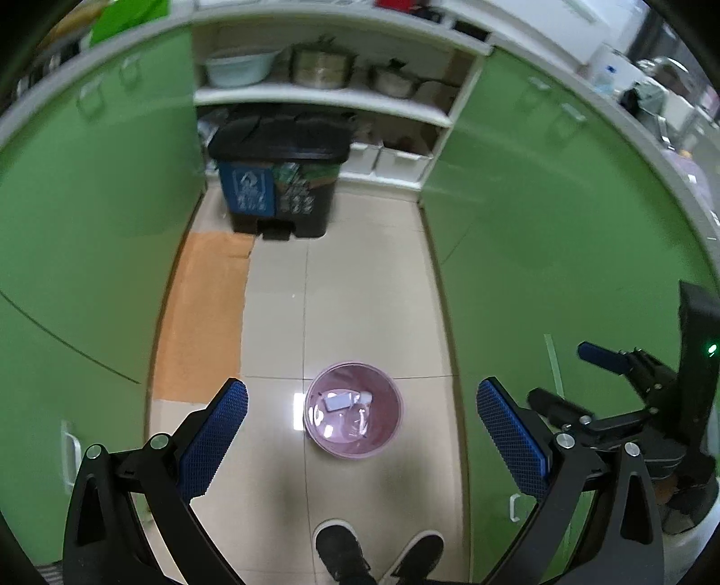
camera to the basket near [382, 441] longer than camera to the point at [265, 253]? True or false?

false

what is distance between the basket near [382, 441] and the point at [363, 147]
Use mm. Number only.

968

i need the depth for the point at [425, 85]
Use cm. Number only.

85.3

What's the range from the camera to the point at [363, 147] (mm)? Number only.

924

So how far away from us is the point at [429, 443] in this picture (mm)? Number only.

723

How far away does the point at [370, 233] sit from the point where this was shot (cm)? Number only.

102.8

